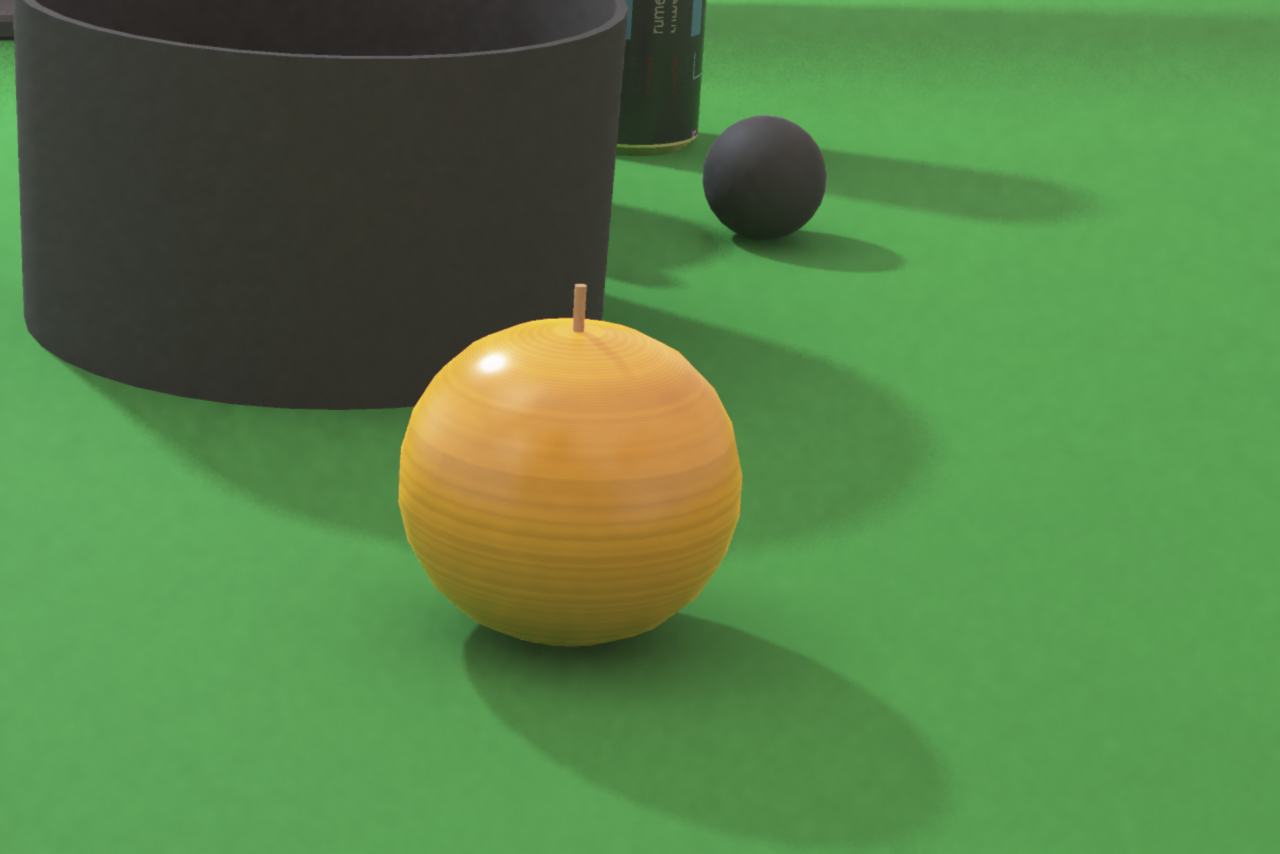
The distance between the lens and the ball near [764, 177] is 38.9 in.
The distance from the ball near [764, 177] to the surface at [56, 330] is 9.6 in.
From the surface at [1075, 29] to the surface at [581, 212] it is 22.0 in.
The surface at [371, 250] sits 32.1 in from the camera.
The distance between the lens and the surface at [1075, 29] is 53.7 in.
